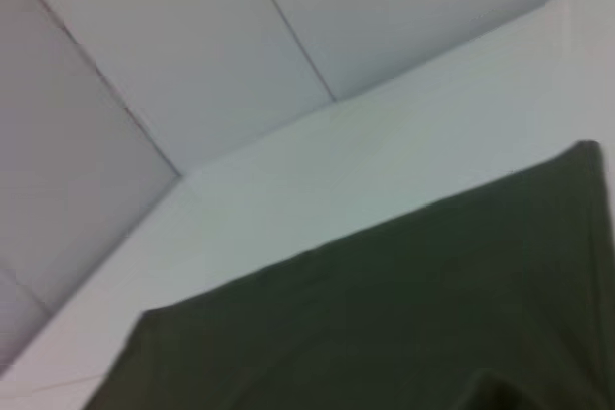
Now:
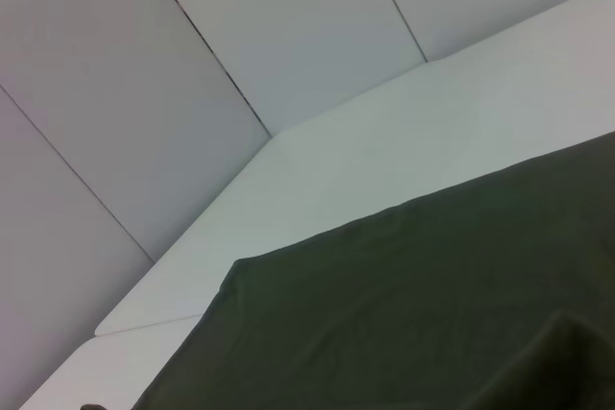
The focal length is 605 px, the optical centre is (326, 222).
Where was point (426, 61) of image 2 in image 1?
[333, 101]
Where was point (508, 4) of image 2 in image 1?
[411, 46]
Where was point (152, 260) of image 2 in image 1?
[49, 311]
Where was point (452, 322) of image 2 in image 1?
[372, 375]
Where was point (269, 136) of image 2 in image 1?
[178, 176]
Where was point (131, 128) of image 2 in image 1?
[23, 171]
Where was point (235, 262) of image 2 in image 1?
[141, 313]
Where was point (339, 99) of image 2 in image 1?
[249, 138]
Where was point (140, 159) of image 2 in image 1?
[34, 204]
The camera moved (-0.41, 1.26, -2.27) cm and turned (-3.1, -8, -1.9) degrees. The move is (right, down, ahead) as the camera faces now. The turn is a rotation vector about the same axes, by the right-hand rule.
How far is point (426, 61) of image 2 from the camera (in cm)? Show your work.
Same point in image 1: (333, 101)
Lens distortion: small
Corrected for the turn = (333, 101) rotated by (3.1, 8, 1.9) degrees = (423, 67)
Parallax in y = 67 - 61 = 6 px, too small to triangulate
Depth by eye ~ 105.7 cm
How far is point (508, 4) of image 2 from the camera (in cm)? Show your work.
Same point in image 1: (411, 46)
Lens distortion: small
Corrected for the turn = (411, 46) rotated by (3.1, 8, 1.9) degrees = (509, 8)
Parallax in y = 8 - 4 = 4 px, too small to triangulate
Depth by eye ~ 93.2 cm
